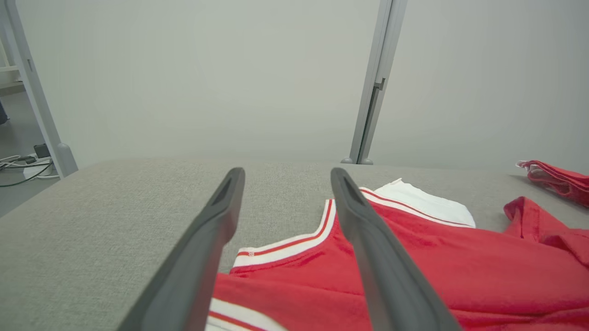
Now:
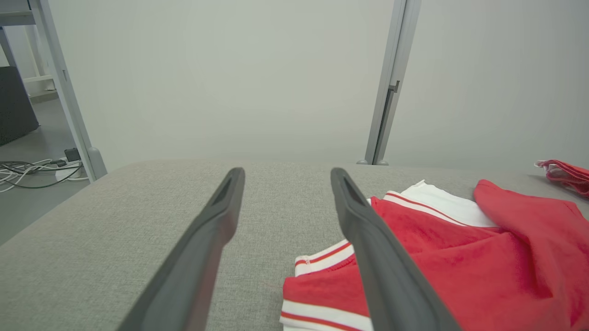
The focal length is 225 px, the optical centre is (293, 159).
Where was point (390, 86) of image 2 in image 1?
[375, 84]
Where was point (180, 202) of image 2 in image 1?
[148, 206]
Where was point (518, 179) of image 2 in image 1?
[500, 179]
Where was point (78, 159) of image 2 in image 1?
[48, 155]
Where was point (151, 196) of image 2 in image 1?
[116, 199]
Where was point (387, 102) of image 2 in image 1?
[372, 99]
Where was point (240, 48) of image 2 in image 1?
[221, 40]
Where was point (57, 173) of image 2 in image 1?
[25, 170]
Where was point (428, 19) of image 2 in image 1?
[414, 16]
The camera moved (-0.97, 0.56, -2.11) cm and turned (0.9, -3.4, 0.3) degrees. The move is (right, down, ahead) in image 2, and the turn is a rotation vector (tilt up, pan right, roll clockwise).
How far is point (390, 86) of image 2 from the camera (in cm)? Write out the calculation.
Same point in image 1: (375, 84)
Lens distortion: small
Without the rotation = (375, 84) rotated by (-0.9, 3.4, -0.3) degrees = (390, 86)
Parallax in x = 390 - 390 = 0 px, too small to triangulate
Depth ≈ 66.4 cm
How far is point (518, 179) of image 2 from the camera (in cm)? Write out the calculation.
Same point in image 1: (500, 179)
Lens distortion: too large to triangulate
Depth ≈ 43.1 cm
